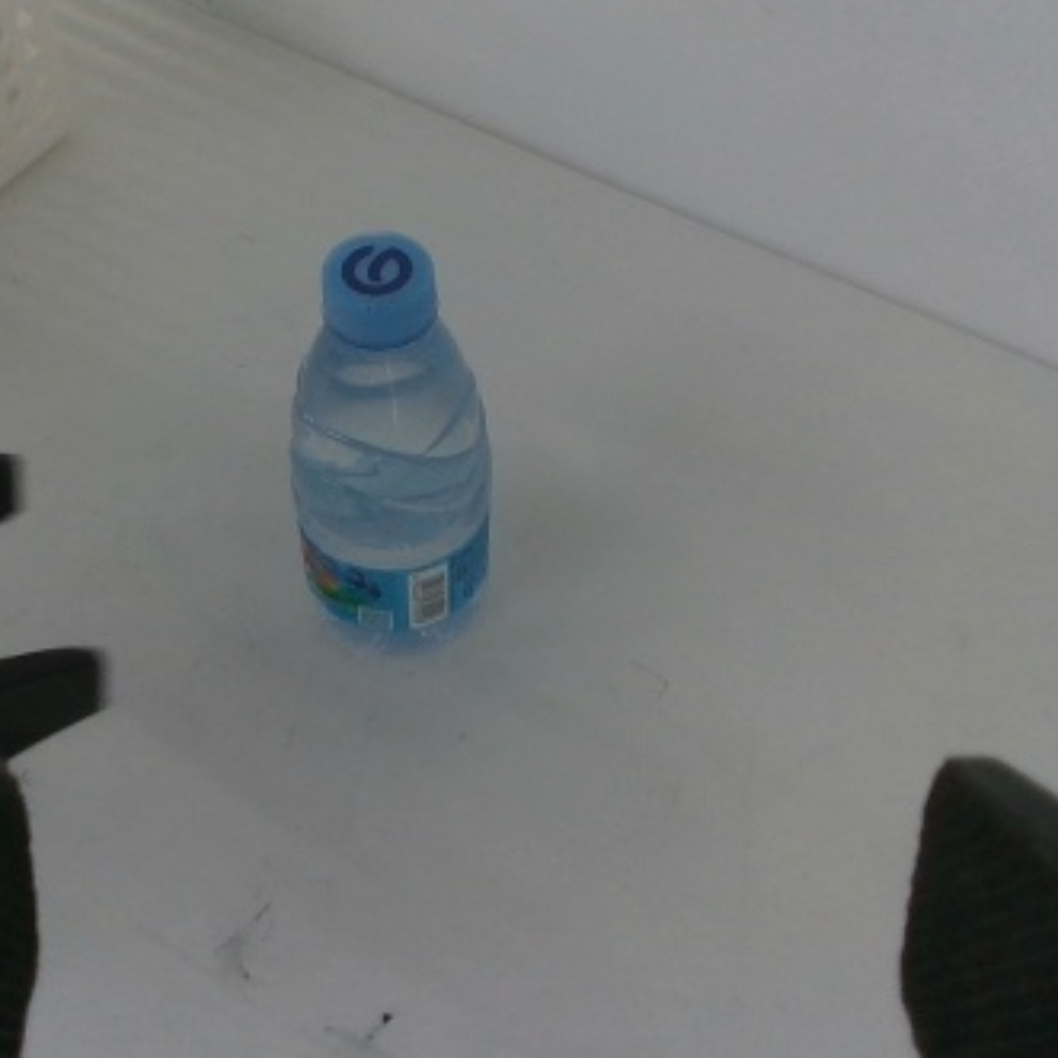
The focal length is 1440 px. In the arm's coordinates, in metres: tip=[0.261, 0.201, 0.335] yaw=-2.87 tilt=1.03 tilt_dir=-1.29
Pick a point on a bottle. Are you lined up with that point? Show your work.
Bottle: pixel (394, 477)
Where the gripper would land if lowered vertically: below the image
Offset right in the image ≈ -0.012 m
Offset up in the image ≈ 0.217 m
Image right, in the arm's axes = (cos(yaw), sin(yaw)) = (cos(-2.87), sin(-2.87)) = (-0.963, -0.268)
Image up, in the arm's axes = (-sin(yaw), cos(yaw)) = (0.268, -0.963)
Move = offset right × image right + offset up × image up = -0.012 × (-0.963, -0.268) + 0.217 × (0.268, -0.963) = (0.070, -0.206) m
Target = tip + move = (0.261, 0.201) + (0.070, -0.206) = (0.331, -0.005) m
Distance to move = √(0.070² + (-0.206)²) = 0.218 m
Lined up (within 0.02 m)? 0.218 ≥ 0.02, so no
